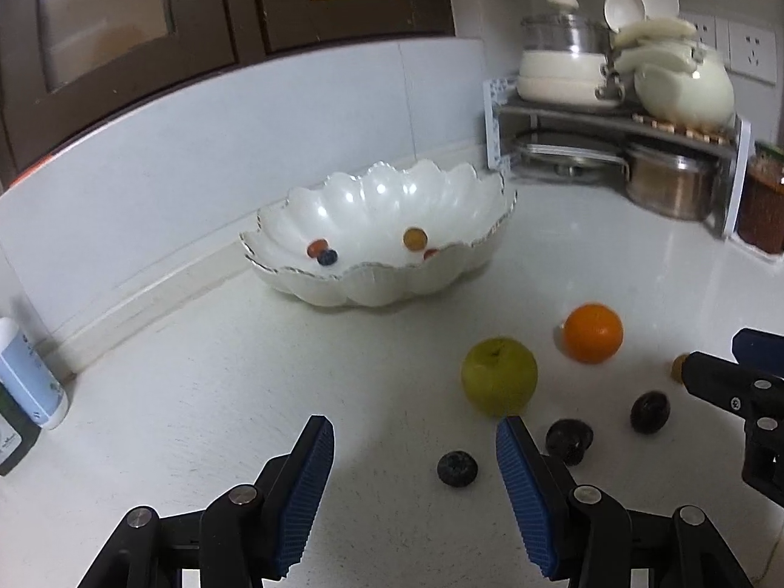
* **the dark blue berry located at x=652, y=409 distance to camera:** 19 cm
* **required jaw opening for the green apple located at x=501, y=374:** 5 cm
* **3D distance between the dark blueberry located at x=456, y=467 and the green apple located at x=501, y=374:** 6 cm
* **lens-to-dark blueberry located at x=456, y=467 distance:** 19 cm
